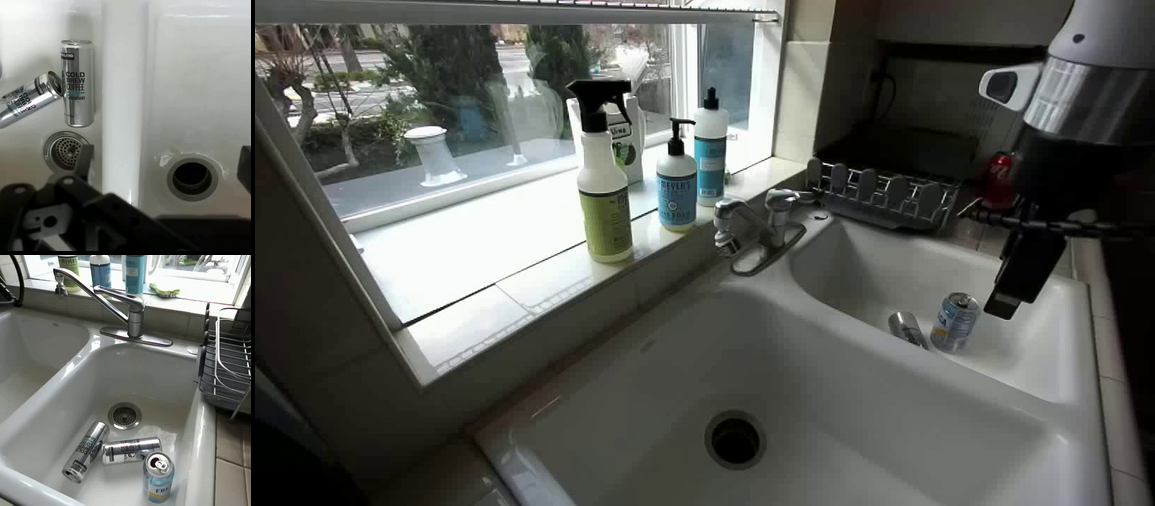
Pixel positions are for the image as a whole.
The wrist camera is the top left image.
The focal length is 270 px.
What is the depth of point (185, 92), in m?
0.56
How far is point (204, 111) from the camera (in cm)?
57.1
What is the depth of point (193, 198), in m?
0.65
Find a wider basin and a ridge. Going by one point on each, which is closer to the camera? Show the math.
Wider basin: at (245, 84), depth ≈ 54.0 cm
Ridge: at (122, 103), depth ≈ 33.0 cm
Comparison: 33.0 < 54.0
Answer: ridge
